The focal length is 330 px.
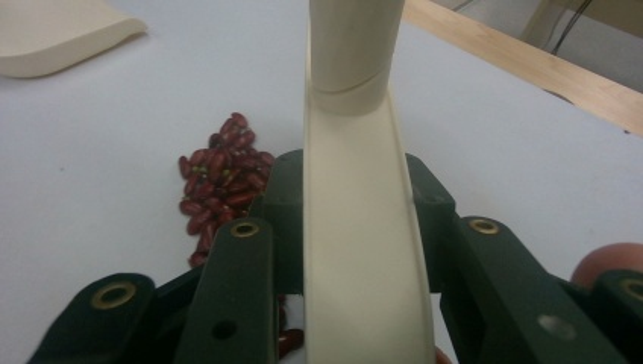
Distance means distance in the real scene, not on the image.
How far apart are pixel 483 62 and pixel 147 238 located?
277 millimetres

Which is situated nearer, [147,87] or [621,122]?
[147,87]

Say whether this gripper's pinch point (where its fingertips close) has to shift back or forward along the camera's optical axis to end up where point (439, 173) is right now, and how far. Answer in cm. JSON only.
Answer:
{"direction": "forward", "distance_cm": 8.5}

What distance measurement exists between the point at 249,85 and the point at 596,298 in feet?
0.727

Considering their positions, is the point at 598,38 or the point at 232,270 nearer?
the point at 232,270

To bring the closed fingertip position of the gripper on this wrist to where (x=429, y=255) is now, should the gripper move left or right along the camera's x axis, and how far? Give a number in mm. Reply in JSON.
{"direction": "right", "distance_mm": 17}

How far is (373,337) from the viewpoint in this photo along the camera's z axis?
62mm

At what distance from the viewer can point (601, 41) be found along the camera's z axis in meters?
1.113

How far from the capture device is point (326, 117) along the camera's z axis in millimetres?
91

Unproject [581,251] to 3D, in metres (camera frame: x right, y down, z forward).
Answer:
(0.138, 0.037, 0.173)

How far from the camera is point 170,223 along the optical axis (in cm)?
16.7

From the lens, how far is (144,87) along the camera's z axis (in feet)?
0.745

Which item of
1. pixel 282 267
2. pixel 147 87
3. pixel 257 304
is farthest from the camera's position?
pixel 147 87

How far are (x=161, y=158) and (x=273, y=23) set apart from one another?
0.540 feet

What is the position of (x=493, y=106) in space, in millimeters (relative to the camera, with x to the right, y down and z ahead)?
(126, -55, 240)

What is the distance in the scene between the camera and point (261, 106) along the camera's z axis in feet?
0.730

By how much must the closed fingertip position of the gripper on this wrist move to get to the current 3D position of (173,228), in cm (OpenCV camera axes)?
(-8.3, 1.7, 5.3)

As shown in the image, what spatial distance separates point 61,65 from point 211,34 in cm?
10.8

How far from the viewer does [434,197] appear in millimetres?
80

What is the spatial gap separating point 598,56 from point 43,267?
1.552 m

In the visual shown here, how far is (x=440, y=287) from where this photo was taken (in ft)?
0.257

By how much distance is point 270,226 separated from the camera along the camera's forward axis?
2.95 inches

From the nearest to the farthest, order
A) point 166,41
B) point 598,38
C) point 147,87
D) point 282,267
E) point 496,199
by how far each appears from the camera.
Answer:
point 282,267 < point 496,199 < point 147,87 < point 166,41 < point 598,38

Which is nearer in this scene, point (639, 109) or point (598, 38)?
point (639, 109)

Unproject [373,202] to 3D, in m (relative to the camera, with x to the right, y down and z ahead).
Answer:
(0.012, 0.005, 0.077)

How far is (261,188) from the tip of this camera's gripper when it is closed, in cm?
7.7

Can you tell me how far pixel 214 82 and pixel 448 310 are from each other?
216 millimetres
